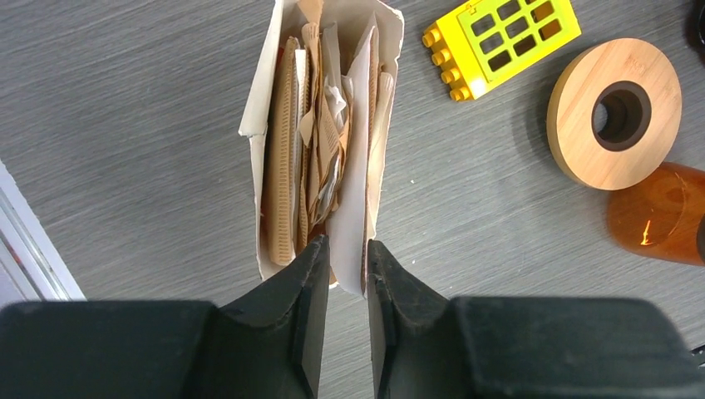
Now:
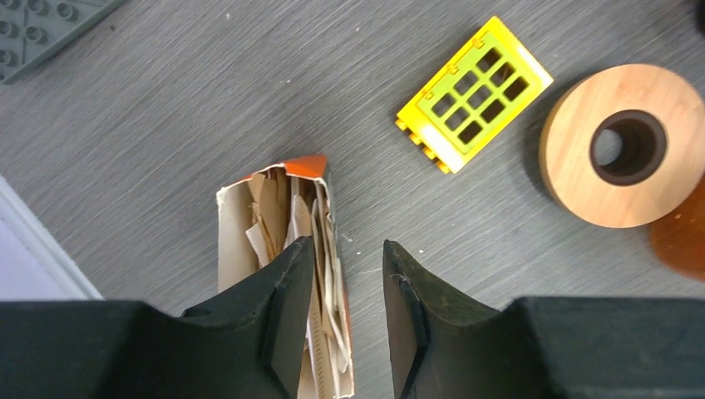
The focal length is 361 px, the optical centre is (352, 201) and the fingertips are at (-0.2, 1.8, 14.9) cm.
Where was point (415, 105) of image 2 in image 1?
[456, 17]
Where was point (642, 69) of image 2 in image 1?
[648, 47]
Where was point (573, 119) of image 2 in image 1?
[587, 75]
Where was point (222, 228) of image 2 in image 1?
[268, 41]
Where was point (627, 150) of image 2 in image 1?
[613, 123]
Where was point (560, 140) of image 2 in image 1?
[573, 92]
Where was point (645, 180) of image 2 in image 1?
[626, 150]
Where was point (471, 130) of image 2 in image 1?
[502, 58]
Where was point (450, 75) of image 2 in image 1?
out of view
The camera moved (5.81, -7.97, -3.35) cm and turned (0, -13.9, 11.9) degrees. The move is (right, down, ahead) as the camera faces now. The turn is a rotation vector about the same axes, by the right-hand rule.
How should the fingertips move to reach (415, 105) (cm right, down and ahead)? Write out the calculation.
In image 1: (456, 17)
Lens distortion: small
With the camera's turn undone = (456, 17) rotated by (0, 13.9, -11.9) degrees = (513, -29)
Parallax in y = -29 - 105 = -134 px
Pixels from centre = -29 - 201 = -230 px
Depth = (focal length * move down - pixels from centre * move ahead) / parallax = (361 * (-7.97) - (-230) * (-3.35)) / (-134) = (-2877.17 - 770.5) / (-134) = -3647.67 / (-134) = 27.2 cm
Right of the camera = (x - centre x) * depth / focal length = (415 - 352) * 27.2 / 361 = 4.7 cm
Down from the camera = (y - centre y) * depth / focal length = (105 - 201) * 27.2 / 361 = -7.2 cm
Offset = (right, down, depth) - fingertips = (4.7, -7.2, 27.2) - (-0.2, 1.8, 14.9) = (4.9, -9.0, 12.3) cm
Between the fingers? no
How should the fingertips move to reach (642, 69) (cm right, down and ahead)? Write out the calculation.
In image 1: (648, 47)
Lens distortion: small
With the camera's turn undone = (648, 47) rotated by (0, 13.9, -11.9) degrees = (779, -79)
Parallax in y = -79 - 69 = -148 px
Pixels from centre = -79 - 201 = -280 px
Depth = (focal length * move down - pixels from centre * move ahead) / parallax = (361 * (-7.97) - (-280) * (-3.35)) / (-148) = (-2877.17 - 938) / (-148) = -3815.17 / (-148) = 25.8 cm
Right of the camera ~ 21.1 cm
Down from the camera ~ -9.6 cm
Offset = (right, down, depth) - fingertips = (21.1, -9.6, 25.8) - (-0.2, 1.8, 14.9) = (21.3, -11.4, 10.9) cm
Between the fingers? no
